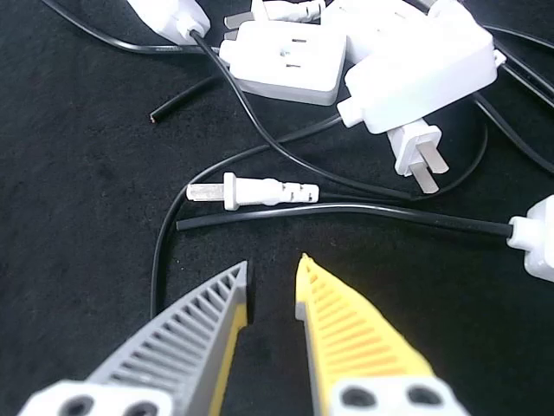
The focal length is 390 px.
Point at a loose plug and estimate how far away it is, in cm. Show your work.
Position in the image: (255, 191)
Endpoints: (186, 191), (318, 191)
Size in the image = 318 - 186 = 132 px
Physical size ≈ 5.6 cm
Depth = focal length * physical size / size in the image = 390 * 5.6 / 132 = 16.5 cm
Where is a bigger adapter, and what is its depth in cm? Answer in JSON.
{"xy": [424, 65], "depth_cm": 14.0}
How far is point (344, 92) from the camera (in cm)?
18.5
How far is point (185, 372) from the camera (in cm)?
8.2
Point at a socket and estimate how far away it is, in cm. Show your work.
Position in the image: (286, 56)
Endpoints: (219, 49), (342, 69)
Size in the image = sqrt((342 - 219)^2 + (69 - 49)^2) = 125 px
Physical size ≈ 5.6 cm
Depth = focal length * physical size / size in the image = 390 * 5.6 / 125 = 17.5 cm
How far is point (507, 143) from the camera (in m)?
0.171
